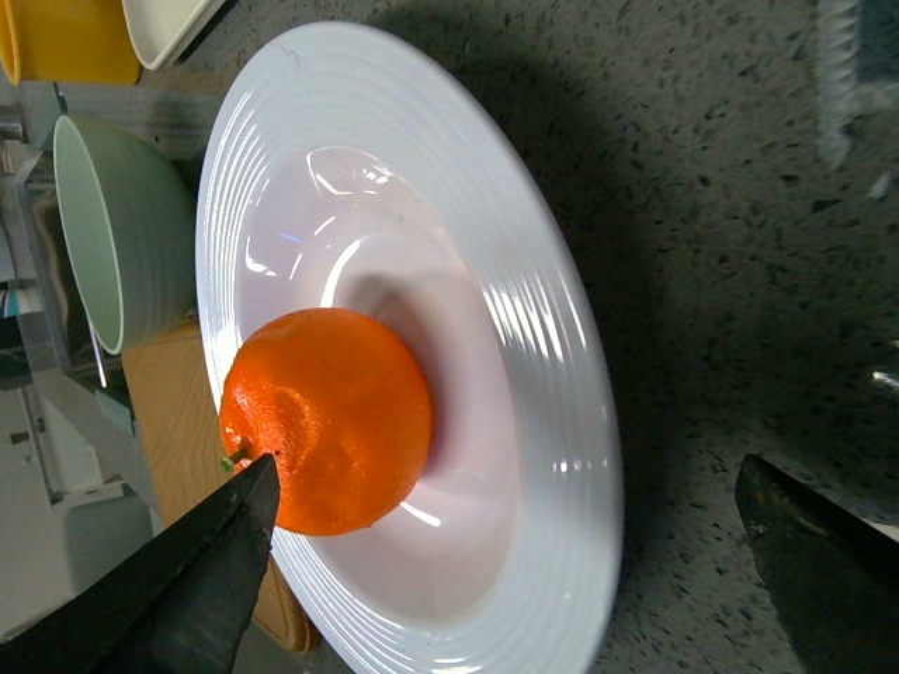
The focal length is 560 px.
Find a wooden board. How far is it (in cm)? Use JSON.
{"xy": [176, 414], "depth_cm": 42.2}
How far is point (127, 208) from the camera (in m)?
0.27
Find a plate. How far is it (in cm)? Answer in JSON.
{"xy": [363, 188], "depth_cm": 18.2}
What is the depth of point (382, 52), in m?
0.13
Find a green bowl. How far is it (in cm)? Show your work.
Location: (127, 202)
Opposite edges: (114, 129), (149, 338)
Apparent size = √((149 − 114)² + (338 − 129)²) = 212 px
Actual size ≈ 11.3 cm
Depth = focal length × actual size ÷ apparent size = 560 × 11.3 ÷ 212 = 29.8 cm
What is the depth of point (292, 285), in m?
0.23
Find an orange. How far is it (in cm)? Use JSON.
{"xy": [326, 392], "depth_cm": 16.0}
